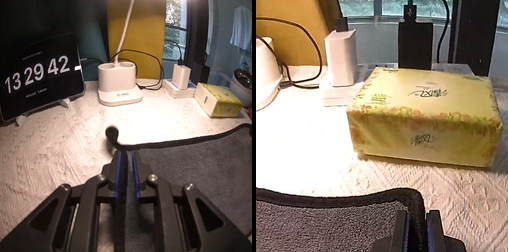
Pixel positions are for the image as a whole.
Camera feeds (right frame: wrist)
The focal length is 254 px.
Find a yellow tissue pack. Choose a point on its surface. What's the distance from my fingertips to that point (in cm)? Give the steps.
Where the fingertips would meet: pixel (420, 220), depth ≈ 12.9 cm
Yellow tissue pack: pixel (425, 116), depth ≈ 18.4 cm
Ahead = object depth - fingertip depth = 18.4 - 12.9 = 5.5 cm
Right of the fingertips ≈ 0.4 cm
Down from the fingertips ≈ -6.1 cm
Straight-line distance = √(ahead² + right² + down²) = √(5.5² + 0.4² + (-6.1)²) = 8.2 cm
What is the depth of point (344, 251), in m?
0.14
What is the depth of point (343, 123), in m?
0.26
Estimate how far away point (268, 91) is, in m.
0.29
